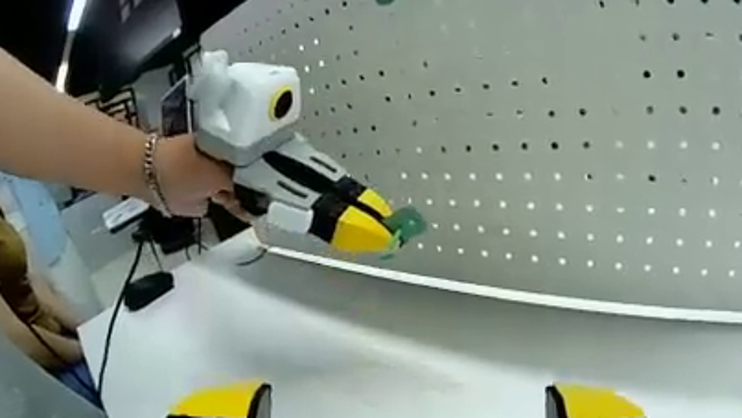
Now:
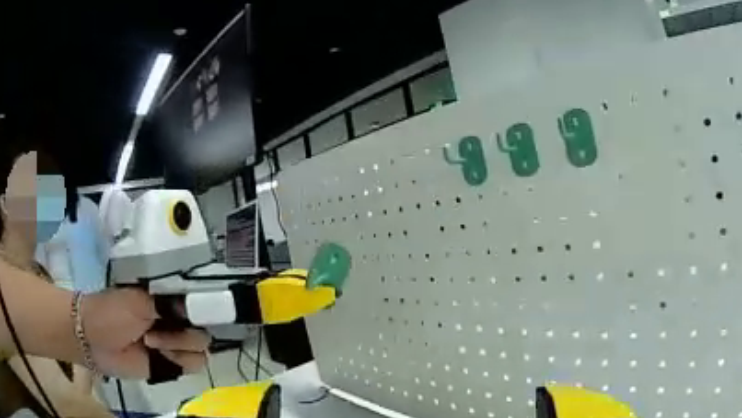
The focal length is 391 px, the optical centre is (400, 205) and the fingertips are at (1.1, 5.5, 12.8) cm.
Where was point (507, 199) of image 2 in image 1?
[416, 16]
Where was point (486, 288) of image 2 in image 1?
[402, 111]
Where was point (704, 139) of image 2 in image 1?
out of view
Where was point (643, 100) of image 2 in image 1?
out of view
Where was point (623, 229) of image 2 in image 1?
[537, 52]
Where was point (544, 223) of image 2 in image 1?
[454, 36]
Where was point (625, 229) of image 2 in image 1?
[539, 52]
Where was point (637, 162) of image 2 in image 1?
out of view
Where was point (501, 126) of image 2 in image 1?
out of view
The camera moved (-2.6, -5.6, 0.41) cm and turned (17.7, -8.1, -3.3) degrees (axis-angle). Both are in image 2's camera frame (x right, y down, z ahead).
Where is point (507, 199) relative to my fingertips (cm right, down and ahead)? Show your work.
In image 1: (416, 16)
Lens distortion: too large to triangulate
Depth by eye ≈ 33.1 cm
Right of the camera ≈ 9.3 cm
Down from the camera ≈ -0.5 cm
Offset = (right, down, depth) - fingertips = (9.3, -0.5, 33.1) - (1.1, 5.5, 12.8) = (8.2, -6.0, 20.3) cm
Would the fingertips close on that exact spot? no
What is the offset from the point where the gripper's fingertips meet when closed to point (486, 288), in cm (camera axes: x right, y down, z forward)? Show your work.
In image 1: (402, 111)
Lens distortion: too large to triangulate
Depth by eye ≈ 35.7 cm
Right of the camera ≈ 8.1 cm
Down from the camera ≈ 7.8 cm
Offset = (right, down, depth) - fingertips = (8.1, 7.8, 35.7) - (1.1, 5.5, 12.8) = (7.0, 2.3, 22.9) cm
Would the fingertips close on that exact spot? no
